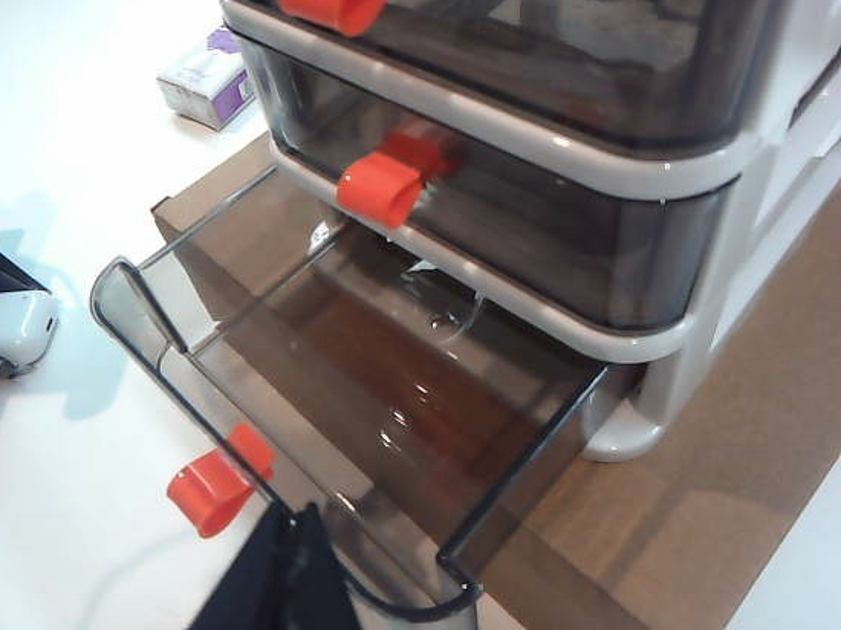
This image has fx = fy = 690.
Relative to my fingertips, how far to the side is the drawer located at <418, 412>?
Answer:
right: 2.4cm
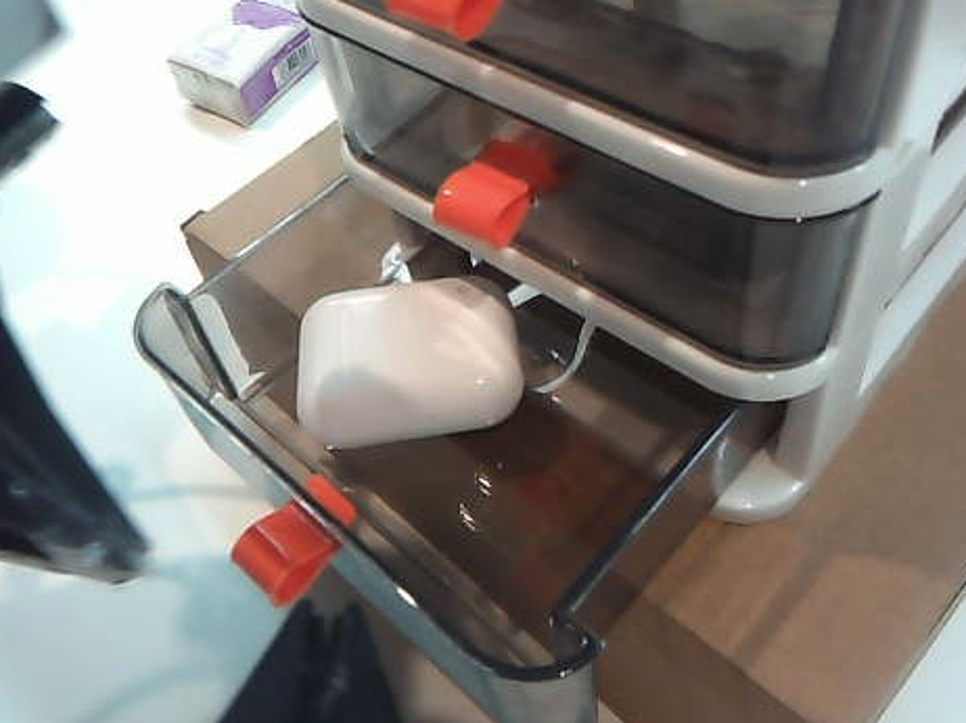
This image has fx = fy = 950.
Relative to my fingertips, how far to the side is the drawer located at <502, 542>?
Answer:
right: 2.7cm
